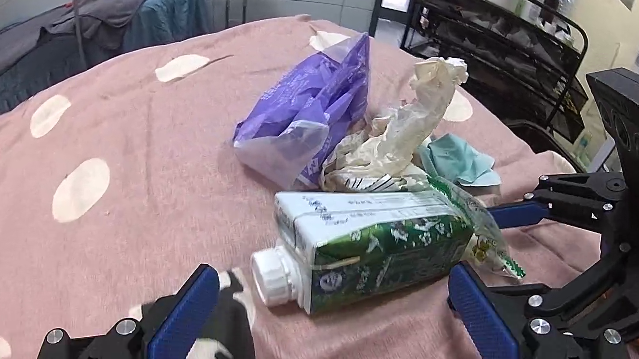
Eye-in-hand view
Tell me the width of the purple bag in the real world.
7.2 cm

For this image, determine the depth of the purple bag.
18.0 cm

